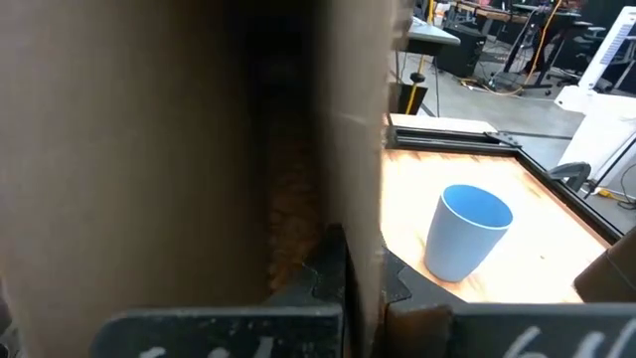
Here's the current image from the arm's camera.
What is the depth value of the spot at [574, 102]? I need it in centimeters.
351.7 centimeters.
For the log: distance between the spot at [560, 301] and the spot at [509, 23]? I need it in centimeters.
490.9 centimeters.
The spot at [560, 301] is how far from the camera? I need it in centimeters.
38.7 centimeters.
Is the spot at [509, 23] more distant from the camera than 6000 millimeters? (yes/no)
No.
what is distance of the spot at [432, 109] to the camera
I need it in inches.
124.9 inches.
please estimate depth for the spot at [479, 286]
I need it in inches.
15.3 inches.
